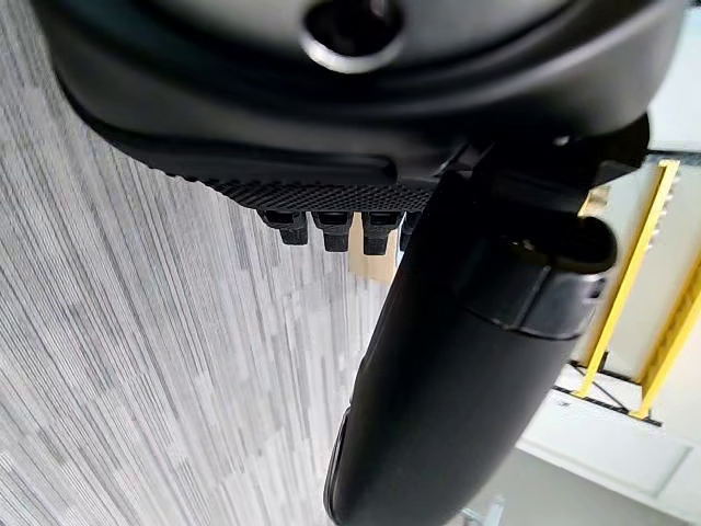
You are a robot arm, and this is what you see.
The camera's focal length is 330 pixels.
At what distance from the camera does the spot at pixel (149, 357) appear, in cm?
It's 71.3 cm away.

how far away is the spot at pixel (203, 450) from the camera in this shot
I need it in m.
Close to 0.901 m.

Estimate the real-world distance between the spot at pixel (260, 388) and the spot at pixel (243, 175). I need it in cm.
~106.6 cm

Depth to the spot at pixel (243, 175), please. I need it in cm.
Looks like 7.4 cm.

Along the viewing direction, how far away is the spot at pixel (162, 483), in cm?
Roughly 82.1 cm from the viewpoint.

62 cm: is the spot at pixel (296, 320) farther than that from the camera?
yes

